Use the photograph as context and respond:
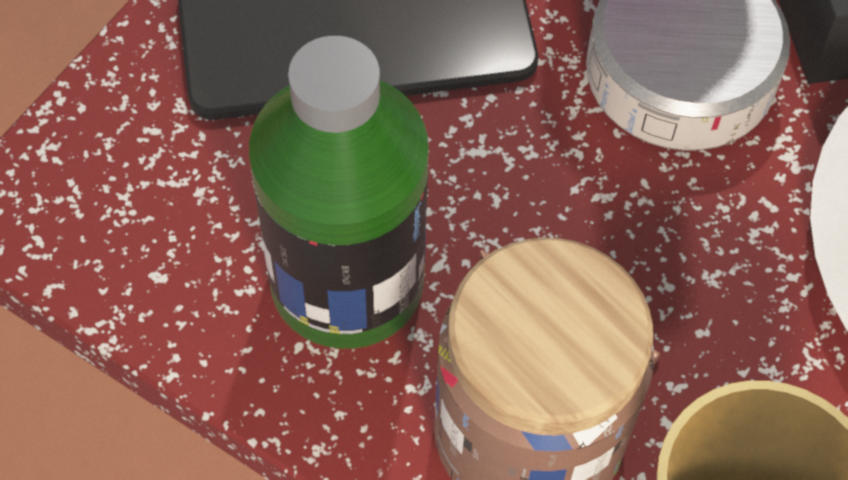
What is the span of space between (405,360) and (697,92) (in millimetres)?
166

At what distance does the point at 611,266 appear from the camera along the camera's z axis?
530 millimetres

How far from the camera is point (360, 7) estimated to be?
2.281ft

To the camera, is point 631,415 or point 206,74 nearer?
point 631,415

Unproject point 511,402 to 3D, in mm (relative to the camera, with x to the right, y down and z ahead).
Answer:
(29, 54, 506)

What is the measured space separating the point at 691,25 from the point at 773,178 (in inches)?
2.96

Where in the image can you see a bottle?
(341,197)

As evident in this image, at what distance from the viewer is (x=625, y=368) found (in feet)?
1.68

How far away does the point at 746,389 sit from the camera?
50.5 cm

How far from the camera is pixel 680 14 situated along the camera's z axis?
2.175ft

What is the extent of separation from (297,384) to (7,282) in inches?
5.11

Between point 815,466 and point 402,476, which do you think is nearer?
point 815,466

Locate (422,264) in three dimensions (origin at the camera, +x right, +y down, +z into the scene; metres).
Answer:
(-0.001, 0.010, 0.610)

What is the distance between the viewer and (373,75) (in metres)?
0.51

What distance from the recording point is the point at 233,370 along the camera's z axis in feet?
2.03

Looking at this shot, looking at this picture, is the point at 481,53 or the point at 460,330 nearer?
the point at 460,330

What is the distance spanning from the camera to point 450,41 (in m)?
0.69

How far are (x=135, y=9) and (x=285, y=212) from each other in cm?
21.0
